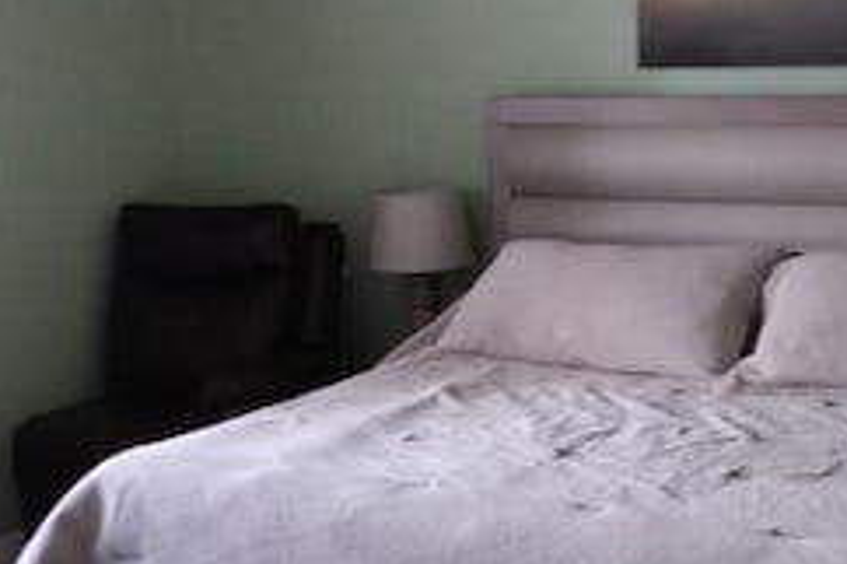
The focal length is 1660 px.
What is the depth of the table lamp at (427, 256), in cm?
439.8
